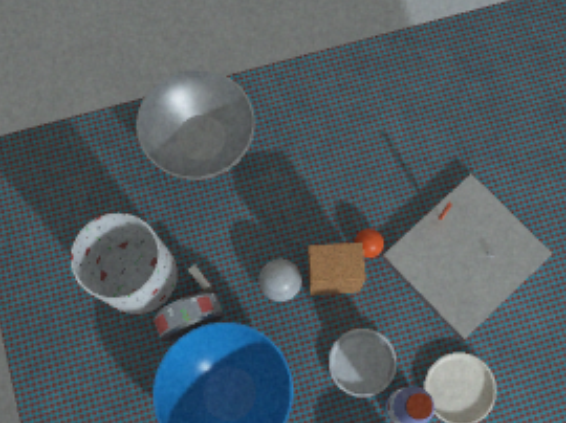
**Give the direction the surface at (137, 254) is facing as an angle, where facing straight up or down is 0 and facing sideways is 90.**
0 deg

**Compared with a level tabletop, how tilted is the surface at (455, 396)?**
0 deg

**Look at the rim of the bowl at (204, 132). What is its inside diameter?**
15.3 centimetres

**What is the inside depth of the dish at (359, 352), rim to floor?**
1.3 centimetres

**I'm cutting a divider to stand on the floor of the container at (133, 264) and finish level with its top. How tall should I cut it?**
12.2 centimetres

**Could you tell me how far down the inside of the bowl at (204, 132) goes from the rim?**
5.3 centimetres

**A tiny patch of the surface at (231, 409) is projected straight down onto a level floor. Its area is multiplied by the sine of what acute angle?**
88 deg

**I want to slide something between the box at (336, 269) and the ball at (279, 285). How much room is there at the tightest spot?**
1.1 centimetres

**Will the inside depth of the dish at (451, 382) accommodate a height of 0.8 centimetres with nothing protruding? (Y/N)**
Y

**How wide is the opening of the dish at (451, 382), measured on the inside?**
8.9 centimetres

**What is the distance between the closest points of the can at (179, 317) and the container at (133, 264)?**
1.8 centimetres

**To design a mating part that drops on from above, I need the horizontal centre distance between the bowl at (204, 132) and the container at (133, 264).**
21.5 centimetres

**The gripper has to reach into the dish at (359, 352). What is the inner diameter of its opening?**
8.3 centimetres

